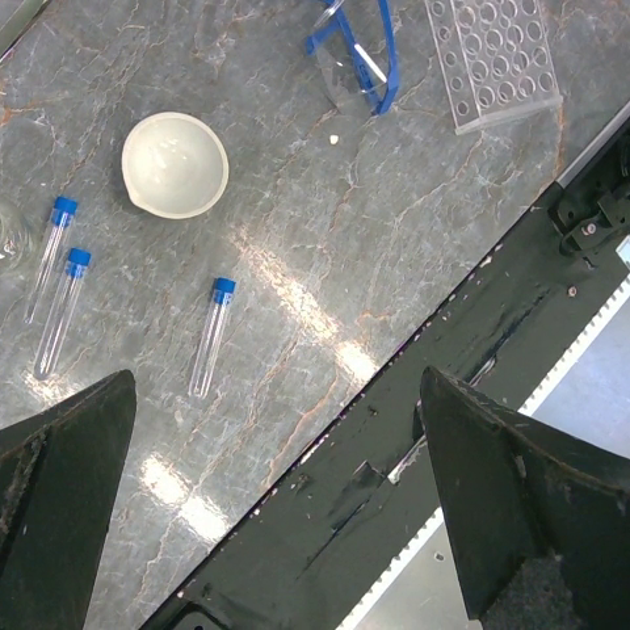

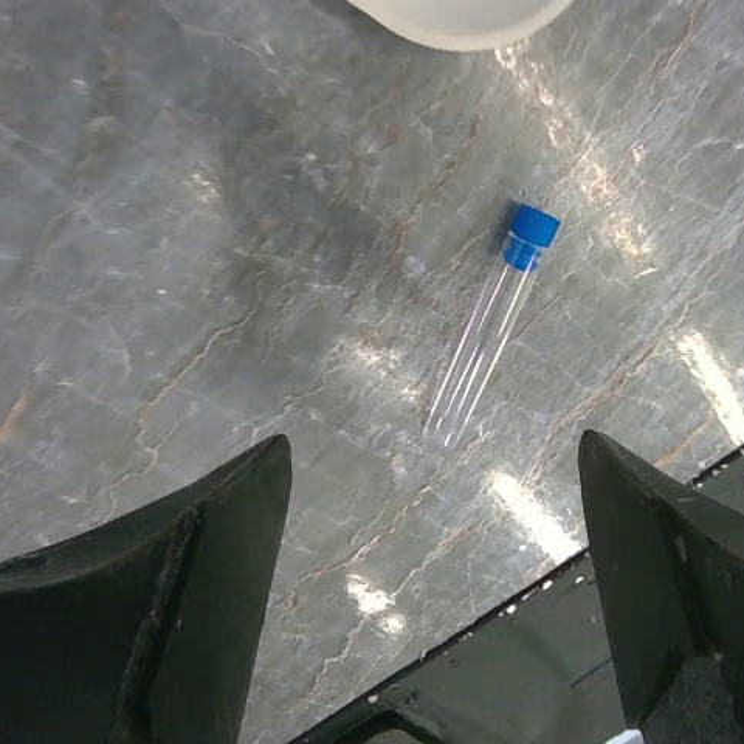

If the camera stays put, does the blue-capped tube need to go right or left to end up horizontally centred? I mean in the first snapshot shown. right
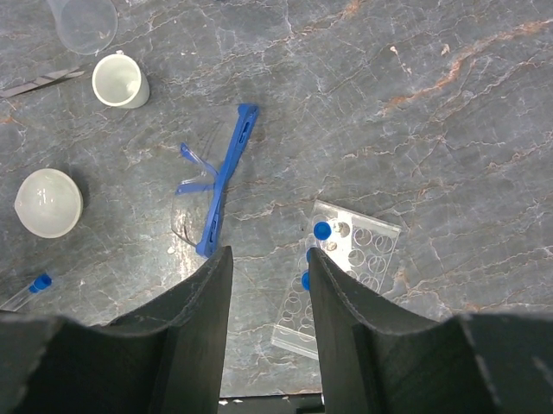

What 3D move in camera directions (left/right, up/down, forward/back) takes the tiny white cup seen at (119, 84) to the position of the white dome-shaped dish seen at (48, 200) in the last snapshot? left 7.4 cm, down 10.9 cm and forward 1.1 cm
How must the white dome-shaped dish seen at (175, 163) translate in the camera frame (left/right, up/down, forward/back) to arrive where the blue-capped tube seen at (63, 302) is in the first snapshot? left 7.0 cm, down 8.9 cm and back 0.3 cm
